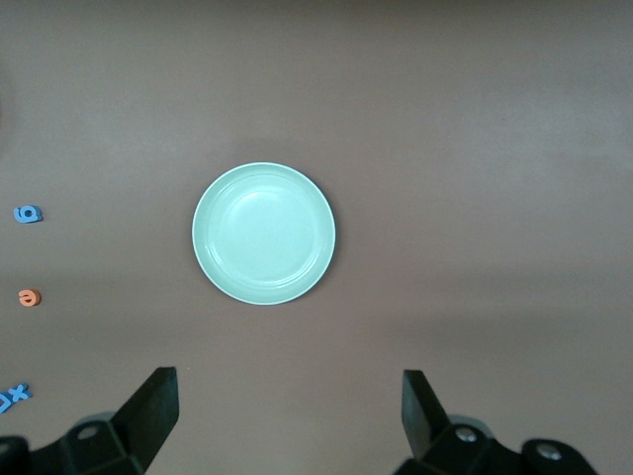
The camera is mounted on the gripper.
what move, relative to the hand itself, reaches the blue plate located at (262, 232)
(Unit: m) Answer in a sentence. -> Measured from the fingertips in the gripper frame, the blue plate located at (262, 232) lies 0.066 m left, 0.025 m up and 0.390 m forward.
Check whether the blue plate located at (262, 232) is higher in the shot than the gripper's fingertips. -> Yes.
